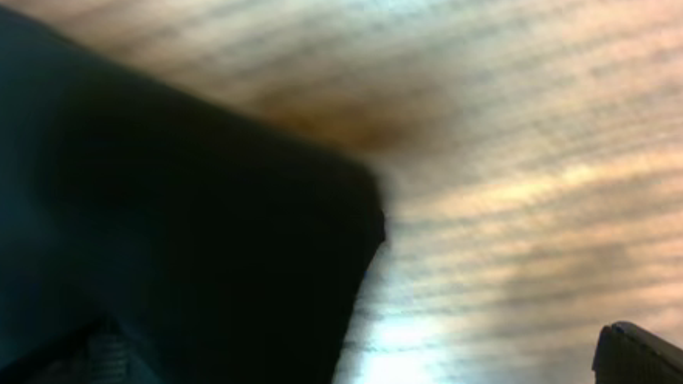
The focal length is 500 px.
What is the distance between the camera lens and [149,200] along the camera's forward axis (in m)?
0.13

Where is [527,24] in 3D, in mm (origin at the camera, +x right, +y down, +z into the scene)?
(48, -44, 126)

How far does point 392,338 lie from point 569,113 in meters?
0.08

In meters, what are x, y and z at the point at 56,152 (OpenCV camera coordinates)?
(-0.073, -0.010, 0.130)

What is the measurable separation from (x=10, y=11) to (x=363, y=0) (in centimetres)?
8.9

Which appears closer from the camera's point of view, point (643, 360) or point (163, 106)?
point (643, 360)

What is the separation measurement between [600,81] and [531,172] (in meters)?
0.03

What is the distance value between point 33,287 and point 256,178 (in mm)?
68

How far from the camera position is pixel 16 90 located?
12.6cm

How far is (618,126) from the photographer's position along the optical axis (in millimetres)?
132

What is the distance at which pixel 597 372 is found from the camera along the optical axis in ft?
0.31

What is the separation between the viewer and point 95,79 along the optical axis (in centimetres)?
12.7

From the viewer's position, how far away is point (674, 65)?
128 millimetres

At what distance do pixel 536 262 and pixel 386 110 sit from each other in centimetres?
6.1

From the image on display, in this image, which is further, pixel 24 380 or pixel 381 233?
pixel 381 233

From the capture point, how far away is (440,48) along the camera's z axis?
12.8cm

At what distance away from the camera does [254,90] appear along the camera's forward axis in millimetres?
130

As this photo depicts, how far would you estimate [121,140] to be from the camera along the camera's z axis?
0.13 metres

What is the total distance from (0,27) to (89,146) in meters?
0.04

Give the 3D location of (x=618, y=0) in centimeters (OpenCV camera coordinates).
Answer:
(7.2, -5.0, 12.4)

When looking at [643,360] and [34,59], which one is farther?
[34,59]
